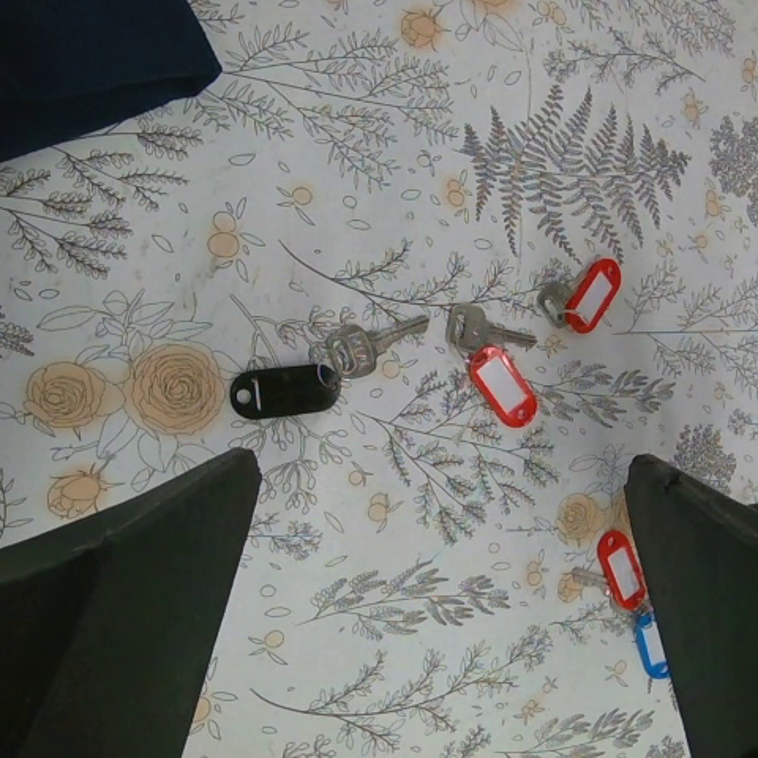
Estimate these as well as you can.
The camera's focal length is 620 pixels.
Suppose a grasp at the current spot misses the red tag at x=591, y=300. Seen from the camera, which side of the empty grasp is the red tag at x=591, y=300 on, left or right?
Right.
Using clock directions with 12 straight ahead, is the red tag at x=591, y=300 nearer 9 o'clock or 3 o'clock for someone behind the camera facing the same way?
3 o'clock.
